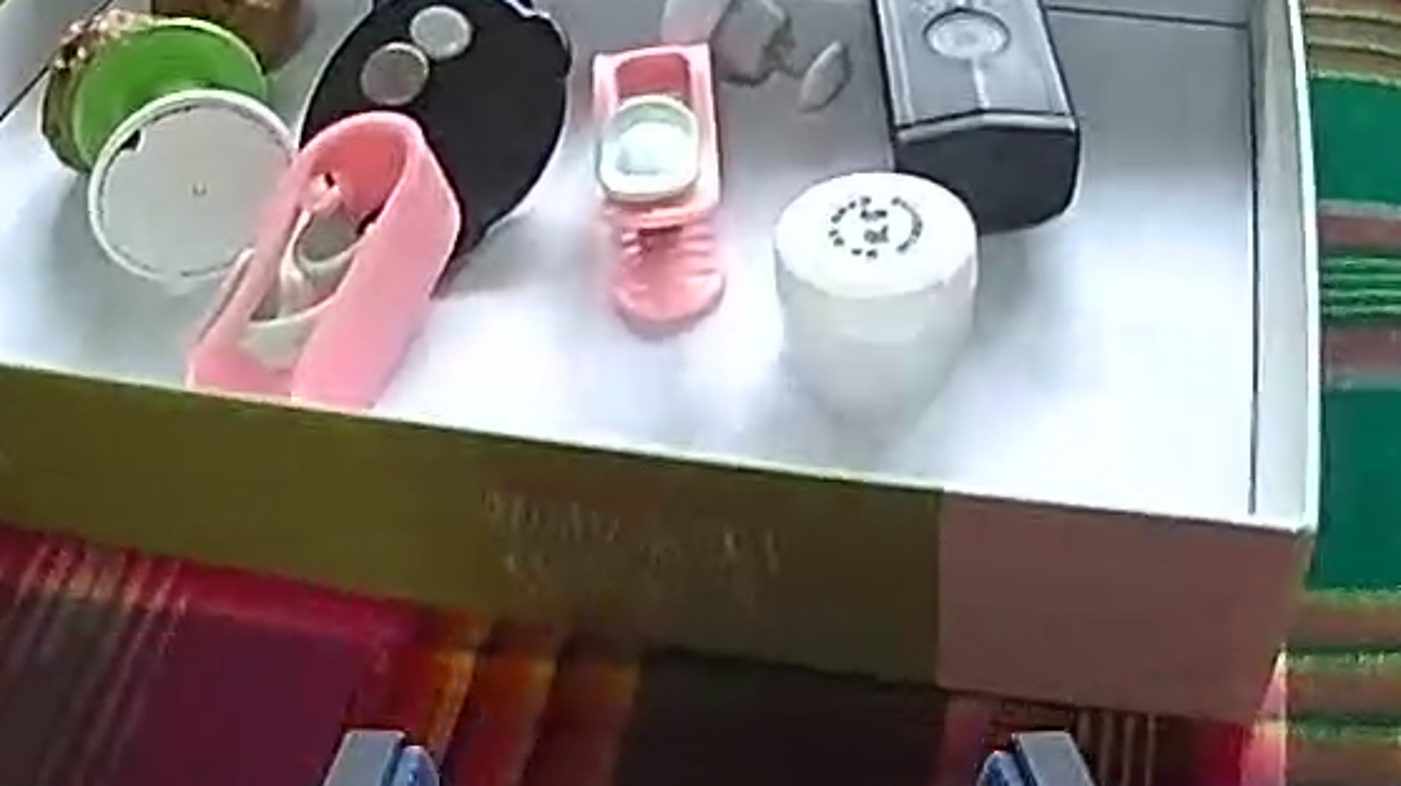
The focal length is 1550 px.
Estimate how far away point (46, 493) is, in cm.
20.0
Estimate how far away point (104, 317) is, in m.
0.241
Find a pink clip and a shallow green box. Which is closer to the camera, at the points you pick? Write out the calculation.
Pink clip: at (360, 229), depth: about 22.7 cm
Shallow green box: at (932, 568), depth: about 15.9 cm
Compare the depths: 15.9 < 22.7
Answer: shallow green box
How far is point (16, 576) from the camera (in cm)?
20.6
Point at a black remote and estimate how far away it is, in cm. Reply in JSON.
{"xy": [960, 36], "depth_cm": 22.8}
